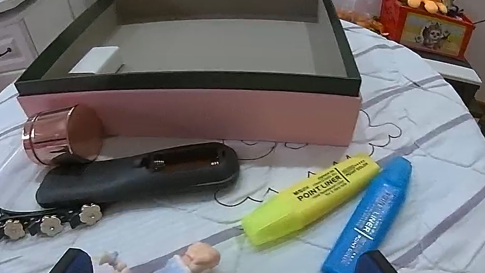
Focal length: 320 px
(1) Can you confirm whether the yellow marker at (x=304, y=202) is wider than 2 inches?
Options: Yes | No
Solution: No
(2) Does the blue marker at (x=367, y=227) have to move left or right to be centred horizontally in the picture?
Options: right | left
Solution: left
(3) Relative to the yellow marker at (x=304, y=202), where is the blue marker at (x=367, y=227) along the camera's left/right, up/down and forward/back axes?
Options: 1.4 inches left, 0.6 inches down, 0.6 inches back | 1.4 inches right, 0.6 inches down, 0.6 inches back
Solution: 1.4 inches right, 0.6 inches down, 0.6 inches back
